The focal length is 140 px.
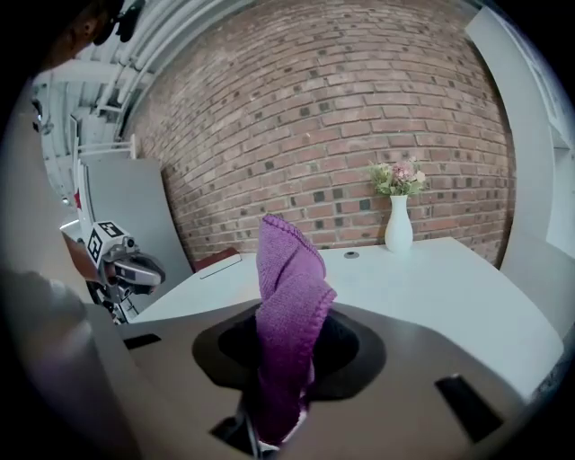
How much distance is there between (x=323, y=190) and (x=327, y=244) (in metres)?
0.247

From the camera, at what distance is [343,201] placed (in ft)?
1.739

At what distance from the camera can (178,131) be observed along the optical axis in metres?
0.655

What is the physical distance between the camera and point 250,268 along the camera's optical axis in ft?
1.922

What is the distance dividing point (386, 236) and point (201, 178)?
99.6 centimetres

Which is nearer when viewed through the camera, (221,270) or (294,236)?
(294,236)

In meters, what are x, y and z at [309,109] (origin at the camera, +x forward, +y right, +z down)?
(0.443, 0.086, -0.499)

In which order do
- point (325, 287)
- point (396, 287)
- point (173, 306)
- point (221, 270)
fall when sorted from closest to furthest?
point (325, 287), point (396, 287), point (173, 306), point (221, 270)

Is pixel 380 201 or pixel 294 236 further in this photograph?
pixel 380 201

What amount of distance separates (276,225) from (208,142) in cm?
85.0

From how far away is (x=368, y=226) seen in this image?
1.738ft

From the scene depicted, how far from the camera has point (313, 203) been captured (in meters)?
0.571

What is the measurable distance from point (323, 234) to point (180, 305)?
2.188 feet

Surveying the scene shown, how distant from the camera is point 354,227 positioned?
549mm

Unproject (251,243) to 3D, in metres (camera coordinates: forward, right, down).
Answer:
(0.739, -0.209, 0.075)

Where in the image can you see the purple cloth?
(288, 305)

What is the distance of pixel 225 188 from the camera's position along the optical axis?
675mm

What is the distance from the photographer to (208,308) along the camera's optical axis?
0.371 meters
